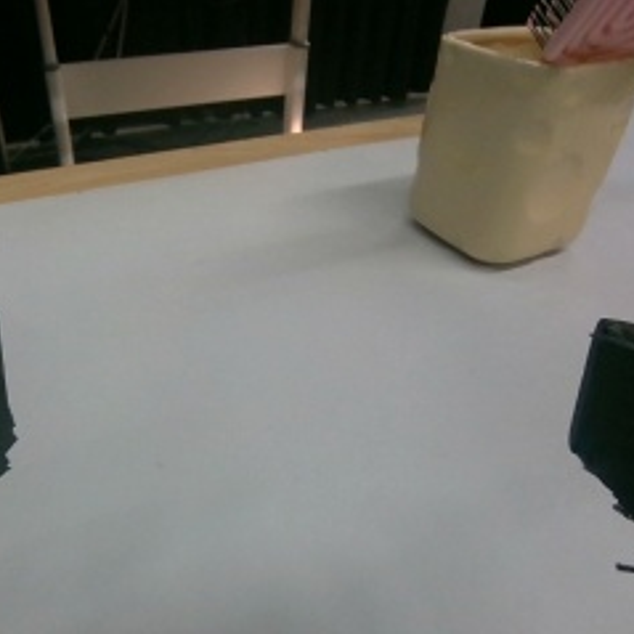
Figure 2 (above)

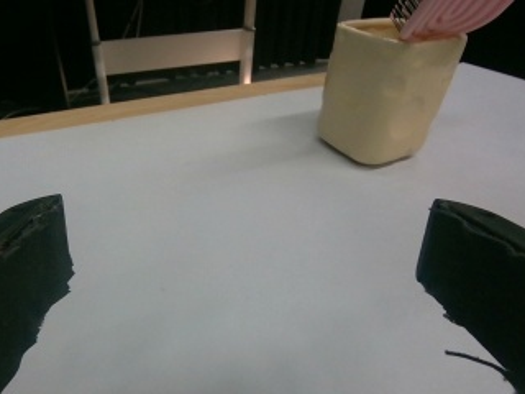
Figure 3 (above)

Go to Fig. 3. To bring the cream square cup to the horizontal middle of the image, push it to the left.
